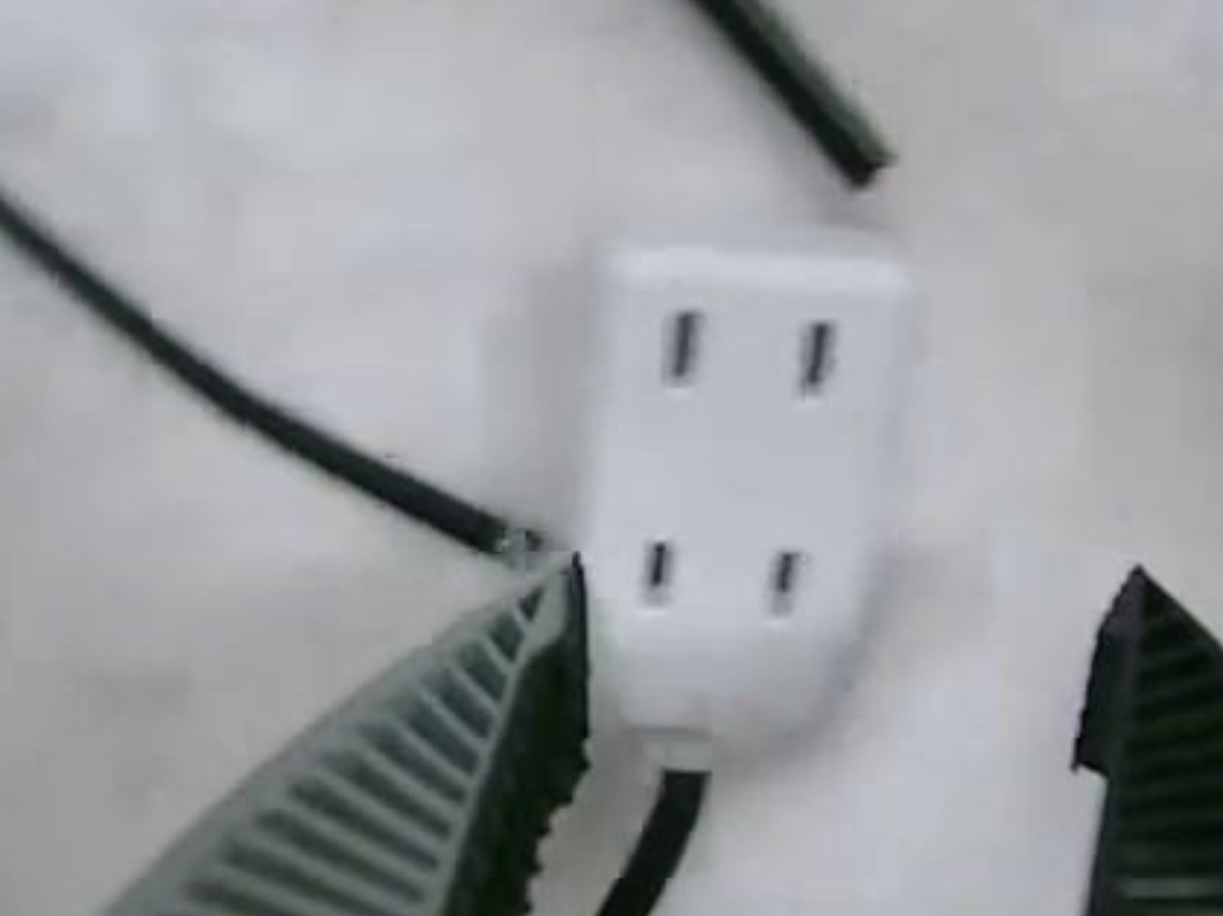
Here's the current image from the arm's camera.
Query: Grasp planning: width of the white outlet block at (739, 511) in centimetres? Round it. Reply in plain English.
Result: The breadth of the white outlet block at (739, 511) is about 3 centimetres.
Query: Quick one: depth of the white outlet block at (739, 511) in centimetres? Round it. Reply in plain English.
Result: Relative to the camera, the white outlet block at (739, 511) sits at a depth of 13 centimetres.
